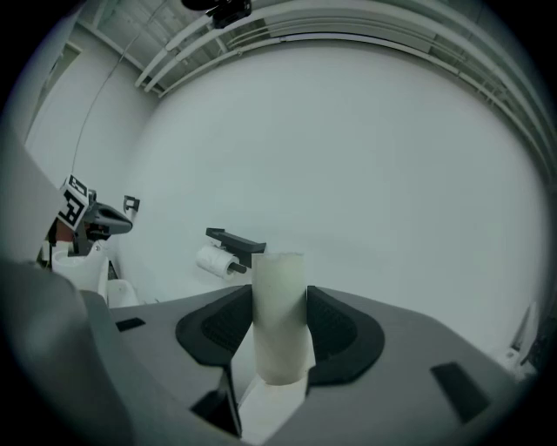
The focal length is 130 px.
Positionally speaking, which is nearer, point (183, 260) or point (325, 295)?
point (325, 295)

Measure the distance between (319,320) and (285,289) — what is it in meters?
0.035

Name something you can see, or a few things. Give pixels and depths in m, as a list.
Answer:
- bare tube (279, 314): 0.094 m

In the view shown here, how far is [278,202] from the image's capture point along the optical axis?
415 mm

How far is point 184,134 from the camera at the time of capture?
652mm

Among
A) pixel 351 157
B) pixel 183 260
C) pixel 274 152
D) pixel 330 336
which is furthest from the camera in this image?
pixel 183 260

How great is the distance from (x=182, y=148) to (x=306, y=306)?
3.131 feet

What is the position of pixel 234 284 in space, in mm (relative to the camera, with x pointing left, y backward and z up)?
(158, -426, -223)

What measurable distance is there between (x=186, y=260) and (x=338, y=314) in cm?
64.0

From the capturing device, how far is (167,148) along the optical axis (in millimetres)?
698

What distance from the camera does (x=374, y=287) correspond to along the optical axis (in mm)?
301

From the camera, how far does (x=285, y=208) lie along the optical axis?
1.333 ft

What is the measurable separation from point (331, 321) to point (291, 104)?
2.221 feet

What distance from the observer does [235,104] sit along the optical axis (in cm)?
55.1

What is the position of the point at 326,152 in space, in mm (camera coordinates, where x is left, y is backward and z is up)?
(-155, -386, 223)

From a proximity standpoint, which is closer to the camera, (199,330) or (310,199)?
(199,330)

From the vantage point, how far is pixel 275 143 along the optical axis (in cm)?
44.4

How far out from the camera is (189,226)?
0.518 metres
